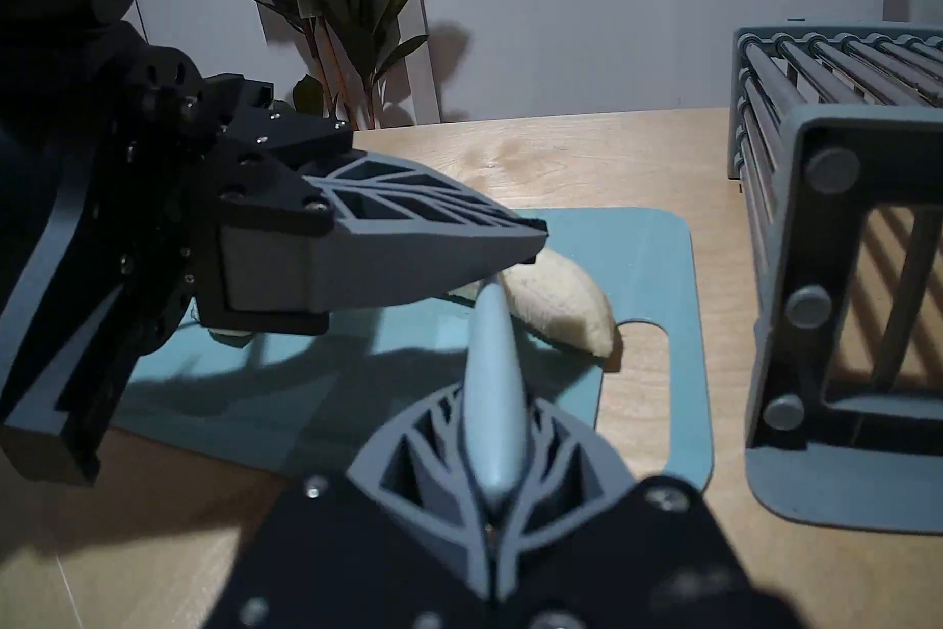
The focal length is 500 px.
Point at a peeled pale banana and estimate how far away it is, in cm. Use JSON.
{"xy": [559, 305], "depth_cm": 16.5}
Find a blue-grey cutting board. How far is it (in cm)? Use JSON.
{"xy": [644, 254], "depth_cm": 22.6}
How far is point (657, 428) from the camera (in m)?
0.139
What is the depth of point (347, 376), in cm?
17.6
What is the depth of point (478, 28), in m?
1.561
